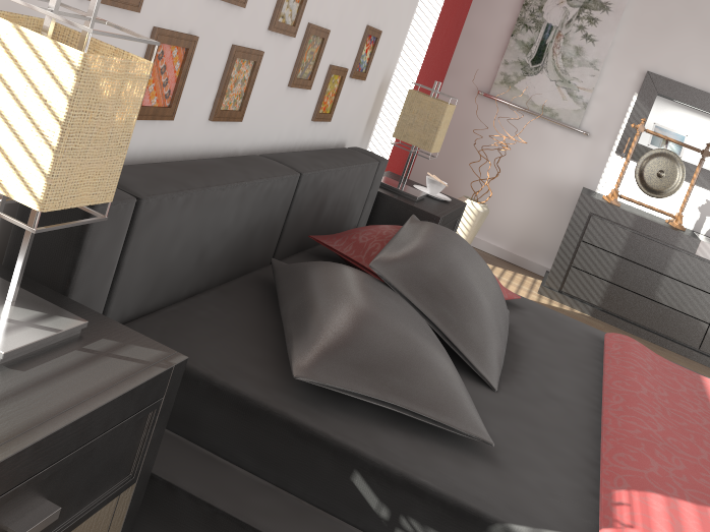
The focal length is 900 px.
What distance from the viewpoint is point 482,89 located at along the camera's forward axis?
5535 mm

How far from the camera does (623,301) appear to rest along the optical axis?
495 cm

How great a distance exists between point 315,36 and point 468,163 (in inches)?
118

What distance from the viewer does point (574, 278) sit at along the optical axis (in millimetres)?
5008

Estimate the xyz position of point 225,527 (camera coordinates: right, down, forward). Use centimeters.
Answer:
(-22, 43, 150)

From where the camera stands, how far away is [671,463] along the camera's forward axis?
2.06m

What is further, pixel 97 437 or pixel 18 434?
pixel 97 437

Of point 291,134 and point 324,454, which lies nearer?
point 324,454

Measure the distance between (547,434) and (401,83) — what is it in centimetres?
313

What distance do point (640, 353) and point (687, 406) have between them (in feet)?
1.17

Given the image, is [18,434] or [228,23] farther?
[228,23]

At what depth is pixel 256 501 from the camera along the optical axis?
5.15 feet

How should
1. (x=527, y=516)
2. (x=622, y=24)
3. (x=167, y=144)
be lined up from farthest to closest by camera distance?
(x=622, y=24)
(x=167, y=144)
(x=527, y=516)

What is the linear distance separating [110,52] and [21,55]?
18cm

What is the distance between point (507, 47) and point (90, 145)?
4.61 meters

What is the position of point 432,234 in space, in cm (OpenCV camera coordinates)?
(21, -9, 250)

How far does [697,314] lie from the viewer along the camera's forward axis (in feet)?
15.9

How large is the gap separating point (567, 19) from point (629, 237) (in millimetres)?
1389

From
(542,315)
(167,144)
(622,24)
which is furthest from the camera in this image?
(622,24)

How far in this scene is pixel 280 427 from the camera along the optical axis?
5.36 ft

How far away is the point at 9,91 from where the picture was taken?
1121 mm

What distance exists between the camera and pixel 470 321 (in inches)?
88.3

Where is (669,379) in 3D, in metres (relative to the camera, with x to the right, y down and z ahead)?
(0.97, 0.35, 2.80)
